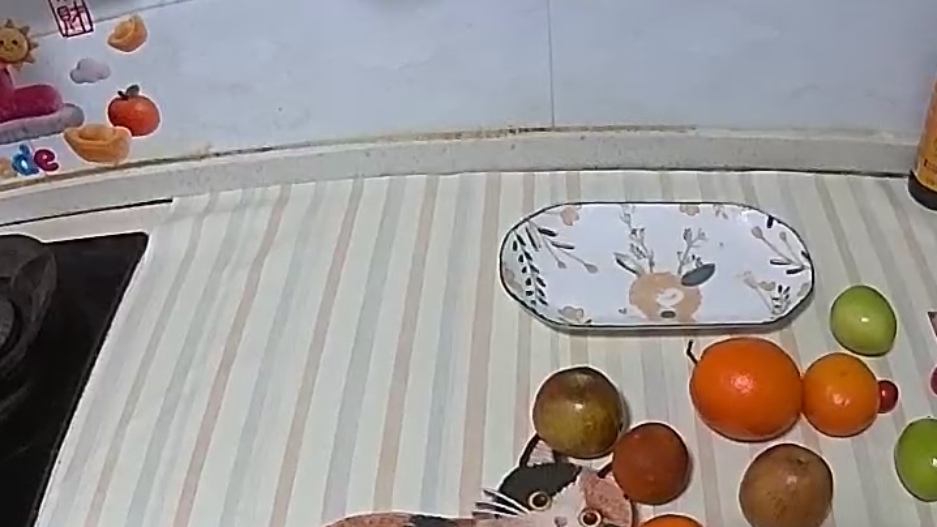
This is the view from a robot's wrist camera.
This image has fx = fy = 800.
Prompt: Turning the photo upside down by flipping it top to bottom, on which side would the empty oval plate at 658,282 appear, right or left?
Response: right

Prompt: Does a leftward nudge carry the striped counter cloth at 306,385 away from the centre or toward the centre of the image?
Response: away from the centre

